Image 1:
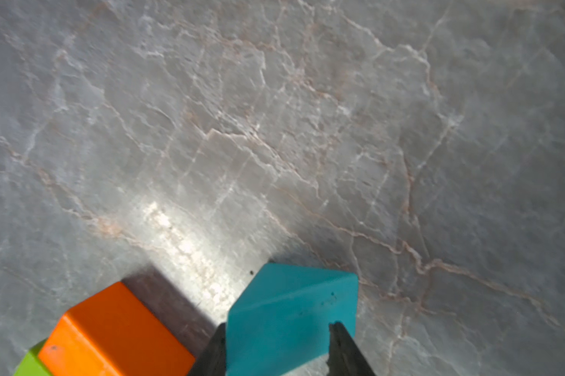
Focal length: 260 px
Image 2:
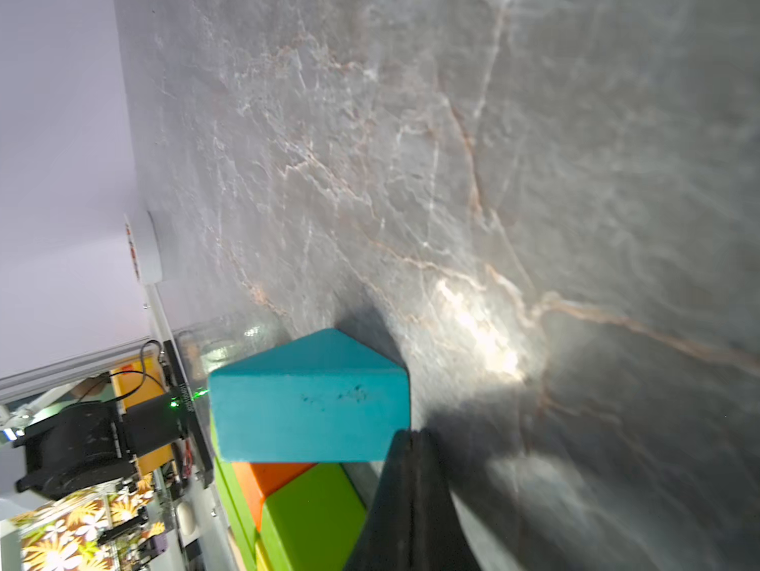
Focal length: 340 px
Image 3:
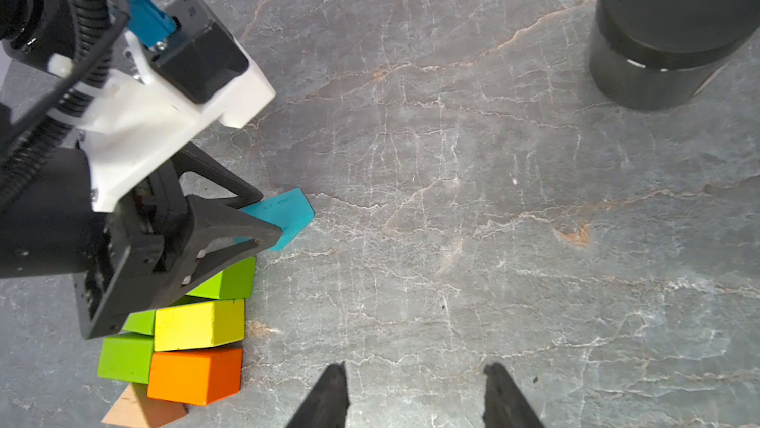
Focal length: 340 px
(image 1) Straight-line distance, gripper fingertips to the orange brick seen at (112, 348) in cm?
7.4 cm.
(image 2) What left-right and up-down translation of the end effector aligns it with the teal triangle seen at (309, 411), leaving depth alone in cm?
Left 2.8 cm, up 1.2 cm.
